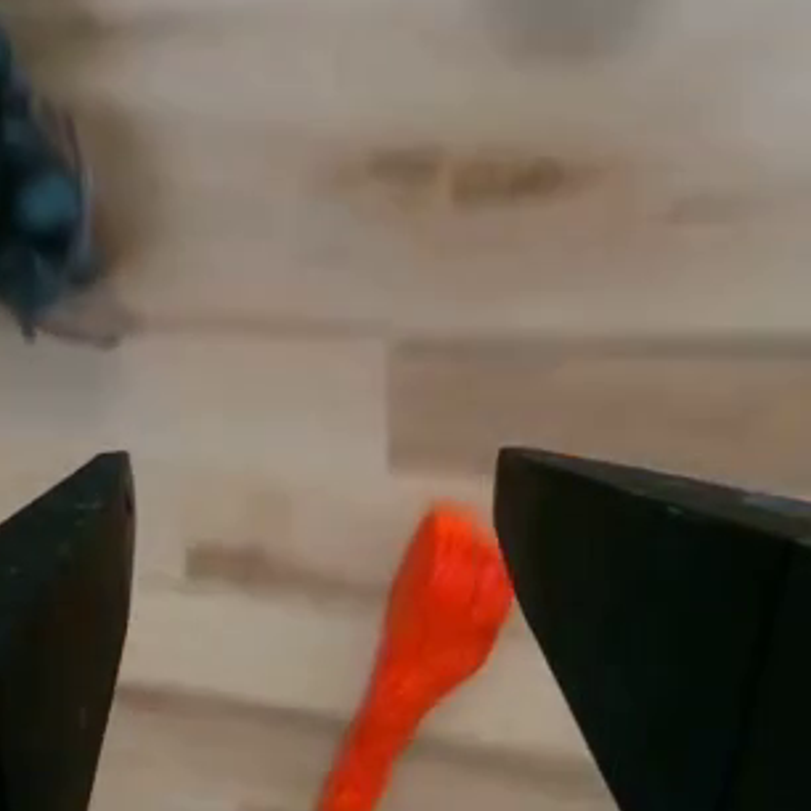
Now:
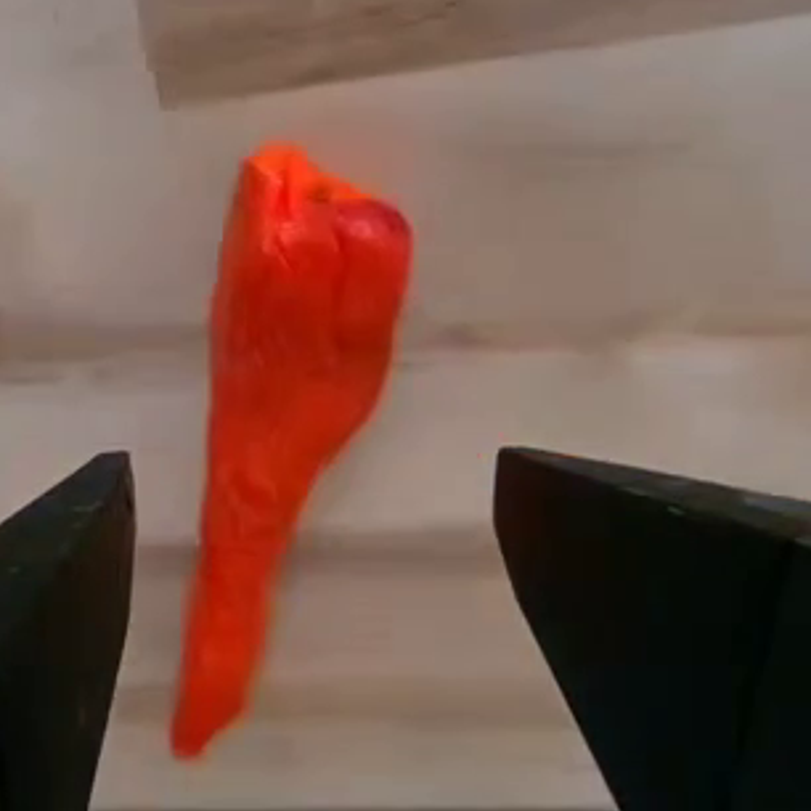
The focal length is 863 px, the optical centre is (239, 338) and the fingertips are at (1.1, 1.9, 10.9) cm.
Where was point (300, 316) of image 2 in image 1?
[450, 601]
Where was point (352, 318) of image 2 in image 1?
[483, 598]
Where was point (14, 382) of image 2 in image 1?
[263, 596]
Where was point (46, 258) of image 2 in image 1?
[297, 531]
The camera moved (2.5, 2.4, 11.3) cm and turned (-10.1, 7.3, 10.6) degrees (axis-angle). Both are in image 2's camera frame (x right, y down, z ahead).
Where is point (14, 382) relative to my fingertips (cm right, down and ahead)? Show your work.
Same point in image 1: (263, 596)
Lens distortion: small
Corrected for the turn = (263, 596) rotated by (10.1, -7.3, -10.6) degrees = (186, 439)
Shift in x = 186 - 14 = 172 px
Pixels from centre = 186 - 239 = -53 px
Depth = (focal length × move right - pixels from centre × move ahead) / shift = (863 × 2.5 - (-53) × 11.3) / 172 = (2157.5 - (-598.9)) / 172 = 2756.4 / 172 = 16.0 cm
Right of the camera = (x - centre x) × depth / focal length = (14 - 239) × 16.0 / 863 = -4.2 cm
Down from the camera = (y - centre y) × depth / focal length = (382 - 338) × 16.0 / 863 = 0.8 cm
From the fingertips = (right, down, depth) - fingertips = (-4.2, 0.8, 16.0) - (1.1, 1.9, 10.9) = (-5.3, -1.1, 5.1) cm
If I closed now, would that point be between the fingertips? no
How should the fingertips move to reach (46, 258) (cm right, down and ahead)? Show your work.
Same point in image 1: (297, 531)
Lens distortion: small
Corrected for the turn = (297, 531) rotated by (10.1, -7.3, -10.6) degrees = (207, 373)
Shift in x = 207 - 46 = 161 px
Pixels from centre = 207 - 239 = -32 px
Depth = (focal length × move right - pixels from centre × move ahead) / shift = (863 × 2.5 - (-32) × 11.3) / 161 = (2157.5 - (-361.6)) / 161 = 2519.1 / 161 = 15.6 cm
Right of the camera = (x - centre x) × depth / focal length = (46 - 239) × 15.6 / 863 = -3.5 cm
Down from the camera = (y - centre y) × depth / focal length = (258 - 338) × 15.6 / 863 = -1.4 cm
From the fingertips = (right, down, depth) - fingertips = (-3.5, -1.4, 15.6) - (1.1, 1.9, 10.9) = (-4.6, -3.3, 4.7) cm
If I closed now, would that point be between the fingertips? no
